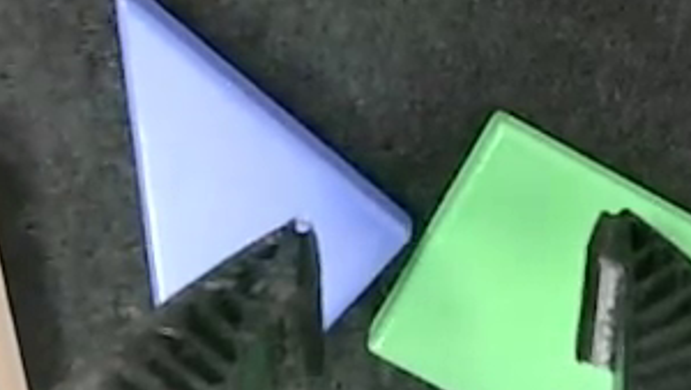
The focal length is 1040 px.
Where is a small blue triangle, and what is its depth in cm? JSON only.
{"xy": [231, 167], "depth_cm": 13.0}
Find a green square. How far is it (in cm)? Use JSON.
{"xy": [477, 319], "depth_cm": 13.4}
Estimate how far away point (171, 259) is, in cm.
13.3
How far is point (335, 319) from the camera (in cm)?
13.5
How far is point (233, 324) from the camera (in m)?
0.112
